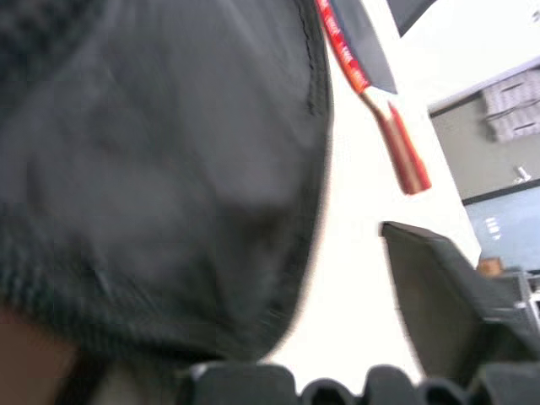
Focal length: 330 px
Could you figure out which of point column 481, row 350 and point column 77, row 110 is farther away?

point column 77, row 110

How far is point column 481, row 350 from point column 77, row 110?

11.5 centimeters

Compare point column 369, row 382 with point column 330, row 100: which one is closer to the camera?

point column 369, row 382

